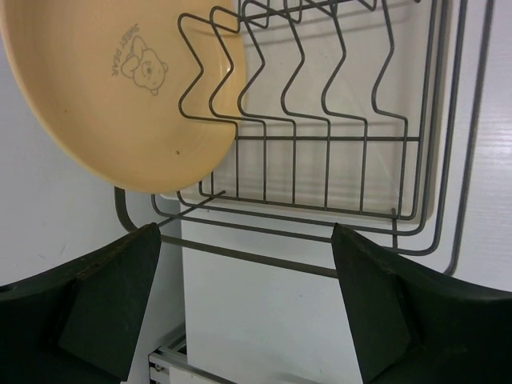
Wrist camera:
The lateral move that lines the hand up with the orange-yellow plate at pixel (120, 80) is 91 mm to the left.
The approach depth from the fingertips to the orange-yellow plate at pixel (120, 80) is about 122 mm.
